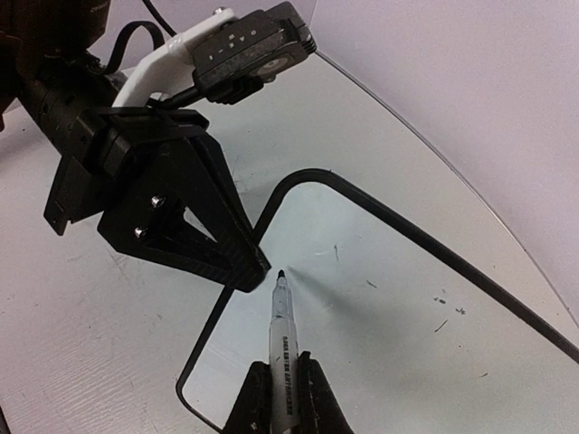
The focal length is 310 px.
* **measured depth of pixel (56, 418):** 188 millimeters
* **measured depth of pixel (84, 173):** 109 millimeters
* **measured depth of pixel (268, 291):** 165 millimeters
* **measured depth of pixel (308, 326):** 156 millimeters
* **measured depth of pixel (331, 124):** 487 millimeters
